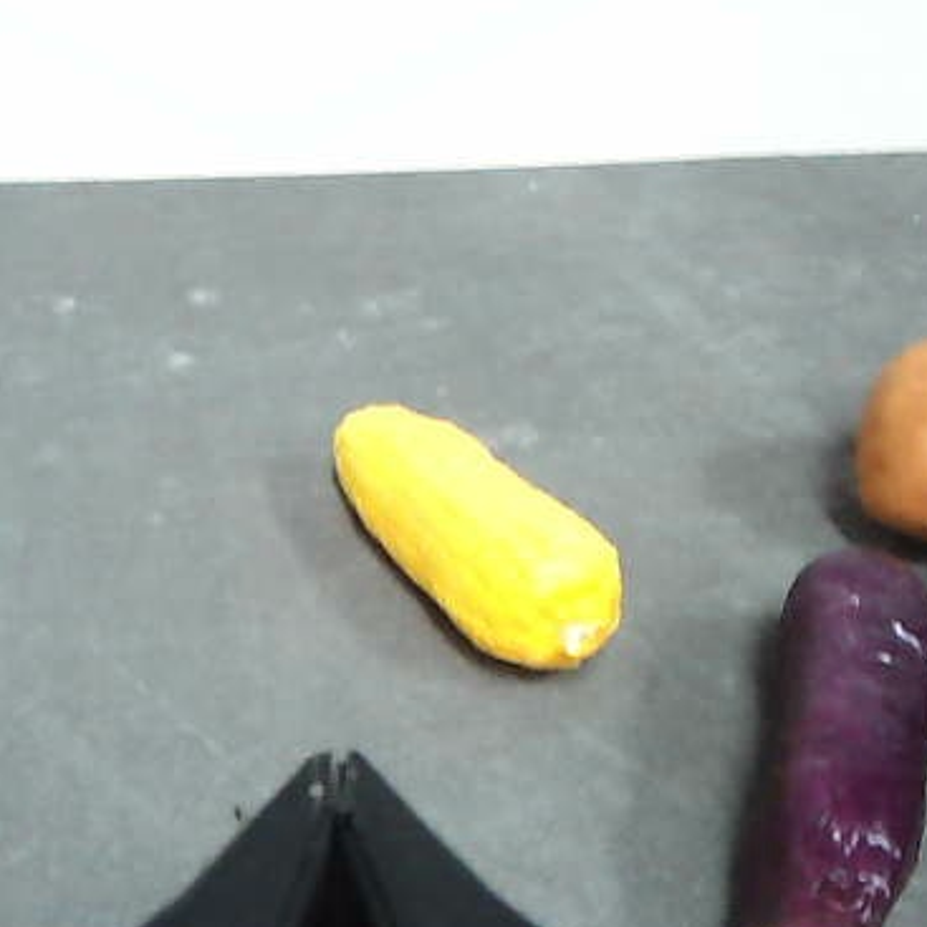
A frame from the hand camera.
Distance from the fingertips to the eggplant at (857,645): 18.8 cm.
